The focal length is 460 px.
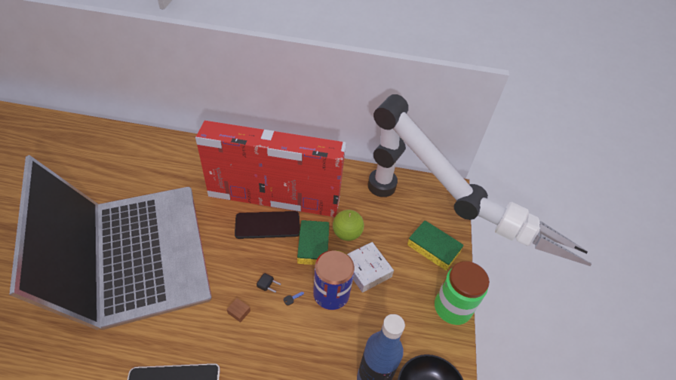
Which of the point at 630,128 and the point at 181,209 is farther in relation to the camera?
the point at 630,128

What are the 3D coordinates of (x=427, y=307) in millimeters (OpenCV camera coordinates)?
(182, 238, 929)

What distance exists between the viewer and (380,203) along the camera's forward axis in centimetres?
109.9

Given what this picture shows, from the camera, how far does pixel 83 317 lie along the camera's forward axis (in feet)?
2.66

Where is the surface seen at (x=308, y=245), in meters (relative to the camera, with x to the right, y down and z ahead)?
(-0.062, 0.118, 0.973)

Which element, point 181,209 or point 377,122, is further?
point 181,209

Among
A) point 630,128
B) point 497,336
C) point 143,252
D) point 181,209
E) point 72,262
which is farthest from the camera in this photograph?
point 630,128

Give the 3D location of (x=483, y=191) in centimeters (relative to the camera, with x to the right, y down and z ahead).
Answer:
(31.0, 0.4, 97.0)

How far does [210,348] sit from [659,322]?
161.9 centimetres

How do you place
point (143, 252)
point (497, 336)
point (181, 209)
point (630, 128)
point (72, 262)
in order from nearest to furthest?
point (72, 262) < point (143, 252) < point (181, 209) < point (497, 336) < point (630, 128)

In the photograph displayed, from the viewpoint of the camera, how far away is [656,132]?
2.37 metres

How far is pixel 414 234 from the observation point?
101.1 centimetres

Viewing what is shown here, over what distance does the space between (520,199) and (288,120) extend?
4.039 ft

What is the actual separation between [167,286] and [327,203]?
0.37 meters

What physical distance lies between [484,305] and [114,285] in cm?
124.0

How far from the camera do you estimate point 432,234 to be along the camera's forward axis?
1.01m

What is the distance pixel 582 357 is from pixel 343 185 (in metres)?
1.08

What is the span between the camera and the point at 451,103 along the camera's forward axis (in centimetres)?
109.2

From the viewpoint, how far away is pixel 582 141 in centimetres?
227.6

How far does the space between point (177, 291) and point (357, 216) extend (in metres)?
0.40

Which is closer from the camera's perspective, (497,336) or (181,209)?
(181,209)

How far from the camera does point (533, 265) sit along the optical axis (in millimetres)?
1771

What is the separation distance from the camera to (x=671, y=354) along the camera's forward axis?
1.57 m
